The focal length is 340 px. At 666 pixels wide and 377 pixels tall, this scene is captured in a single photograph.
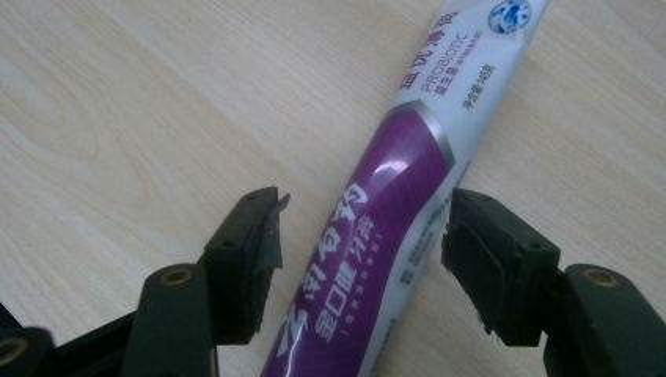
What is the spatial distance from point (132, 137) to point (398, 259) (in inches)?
4.59

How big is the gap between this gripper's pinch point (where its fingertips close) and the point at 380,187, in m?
0.013

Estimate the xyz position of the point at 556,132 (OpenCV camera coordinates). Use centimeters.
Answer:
(8.7, -2.2, 13.2)

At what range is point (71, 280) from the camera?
0.435 feet

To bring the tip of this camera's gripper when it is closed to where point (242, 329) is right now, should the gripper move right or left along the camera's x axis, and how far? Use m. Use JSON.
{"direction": "left", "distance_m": 0.027}

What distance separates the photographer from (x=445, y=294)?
12.5cm

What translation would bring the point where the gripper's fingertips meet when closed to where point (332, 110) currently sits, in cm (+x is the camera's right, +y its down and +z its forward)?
(-0.9, -3.8, 2.5)

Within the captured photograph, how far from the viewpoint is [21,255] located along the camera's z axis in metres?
0.135

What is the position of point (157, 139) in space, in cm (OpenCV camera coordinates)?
(-7.2, -2.0, 14.0)

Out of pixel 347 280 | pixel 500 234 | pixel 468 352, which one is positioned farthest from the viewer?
pixel 468 352

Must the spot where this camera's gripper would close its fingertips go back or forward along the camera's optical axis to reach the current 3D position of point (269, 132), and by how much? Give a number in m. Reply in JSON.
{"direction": "forward", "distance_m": 0.025}

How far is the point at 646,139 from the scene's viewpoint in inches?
5.11

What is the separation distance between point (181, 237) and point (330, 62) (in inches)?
3.65

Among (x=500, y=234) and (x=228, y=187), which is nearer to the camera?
(x=500, y=234)

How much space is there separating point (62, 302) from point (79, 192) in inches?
1.70

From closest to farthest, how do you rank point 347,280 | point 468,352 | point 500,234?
point 500,234 < point 347,280 < point 468,352

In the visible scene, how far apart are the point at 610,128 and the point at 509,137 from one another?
0.127 ft

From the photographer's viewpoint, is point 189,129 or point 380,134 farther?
point 189,129

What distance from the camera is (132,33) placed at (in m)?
0.148

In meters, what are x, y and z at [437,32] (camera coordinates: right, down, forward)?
(0.036, -0.054, 0.117)

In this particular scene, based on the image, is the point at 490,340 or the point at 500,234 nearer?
the point at 500,234

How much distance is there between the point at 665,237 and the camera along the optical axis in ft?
0.407

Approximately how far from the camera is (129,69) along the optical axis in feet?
0.476

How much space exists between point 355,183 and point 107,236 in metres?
0.103

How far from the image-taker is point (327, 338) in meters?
0.096

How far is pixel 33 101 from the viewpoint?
0.145m

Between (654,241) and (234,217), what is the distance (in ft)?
0.485
